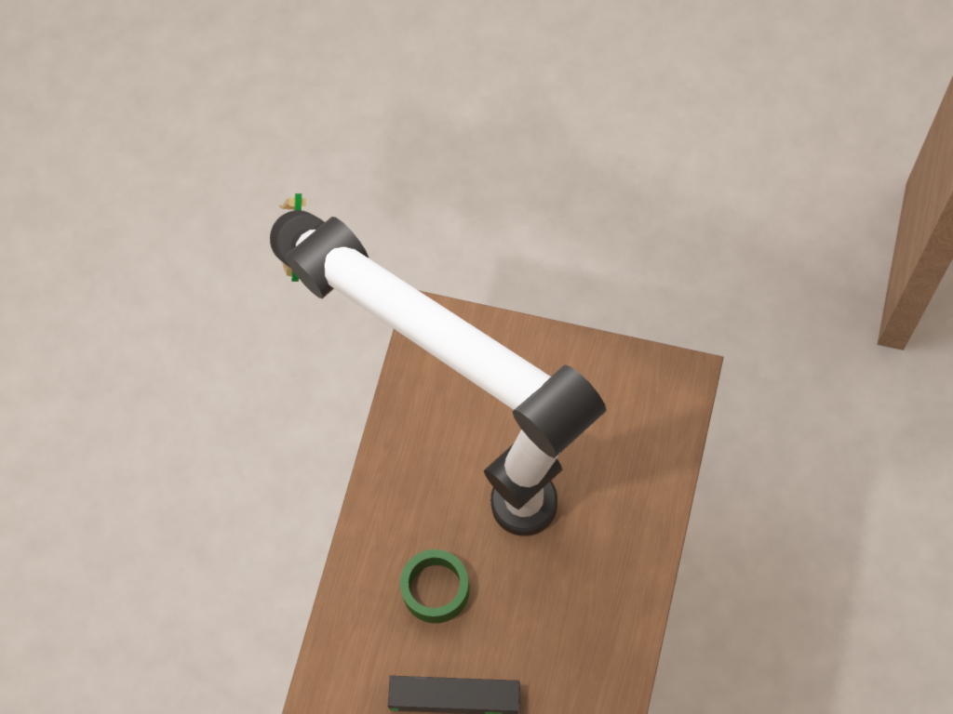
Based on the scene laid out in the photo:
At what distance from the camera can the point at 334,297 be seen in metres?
3.52

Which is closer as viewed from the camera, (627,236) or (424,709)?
(424,709)

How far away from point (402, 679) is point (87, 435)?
1228 millimetres

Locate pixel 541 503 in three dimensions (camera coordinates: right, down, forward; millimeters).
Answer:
(96, 218, 2523)

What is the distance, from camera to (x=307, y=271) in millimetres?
2245

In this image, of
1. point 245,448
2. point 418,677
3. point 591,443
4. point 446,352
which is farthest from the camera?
point 245,448

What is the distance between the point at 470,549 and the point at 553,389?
61.4 cm

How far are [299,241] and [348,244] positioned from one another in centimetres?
10.8

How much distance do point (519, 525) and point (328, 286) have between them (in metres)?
0.51

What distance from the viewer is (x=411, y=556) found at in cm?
255.5

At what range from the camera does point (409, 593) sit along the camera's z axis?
8.154ft

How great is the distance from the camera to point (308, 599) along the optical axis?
3.29 meters

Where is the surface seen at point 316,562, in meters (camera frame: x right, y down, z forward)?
(-0.312, 0.402, 3.312)

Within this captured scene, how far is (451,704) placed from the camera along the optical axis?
95.82 inches

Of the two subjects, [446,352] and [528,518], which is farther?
[528,518]

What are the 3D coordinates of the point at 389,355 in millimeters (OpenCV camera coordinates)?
(-137, -2, 2675)

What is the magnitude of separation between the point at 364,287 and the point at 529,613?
607 mm

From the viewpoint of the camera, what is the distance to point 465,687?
8.011 feet

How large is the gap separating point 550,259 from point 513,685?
1.29m

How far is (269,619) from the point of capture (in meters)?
3.27

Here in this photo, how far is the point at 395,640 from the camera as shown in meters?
2.51

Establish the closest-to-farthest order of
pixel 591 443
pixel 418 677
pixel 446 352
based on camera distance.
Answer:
pixel 446 352, pixel 418 677, pixel 591 443

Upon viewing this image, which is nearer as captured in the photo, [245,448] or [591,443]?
[591,443]
